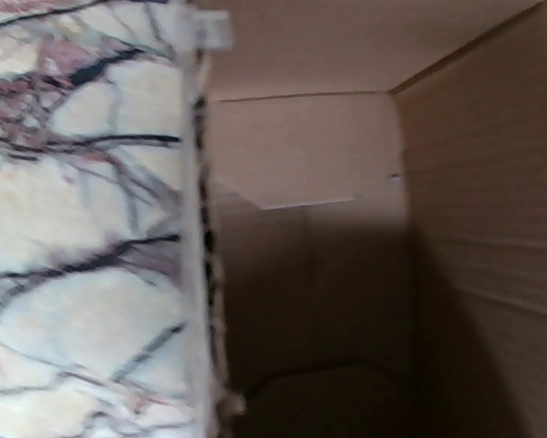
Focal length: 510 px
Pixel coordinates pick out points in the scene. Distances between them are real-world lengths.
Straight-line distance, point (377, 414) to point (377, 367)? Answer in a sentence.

The segment joining point (377, 414) and point (377, 367) has a length of 33 mm.

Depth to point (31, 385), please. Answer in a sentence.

The camera is separated from point (31, 385) by 271 mm.

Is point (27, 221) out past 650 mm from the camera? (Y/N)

N

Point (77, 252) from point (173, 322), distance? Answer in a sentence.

The 3D distance between point (77, 252) and point (173, 322) comes to 72 mm.

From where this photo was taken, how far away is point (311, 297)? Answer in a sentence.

Point (311, 297) sits 283 mm from the camera.

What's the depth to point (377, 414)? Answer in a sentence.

Measured from the camera, point (377, 414) is 296 mm away.

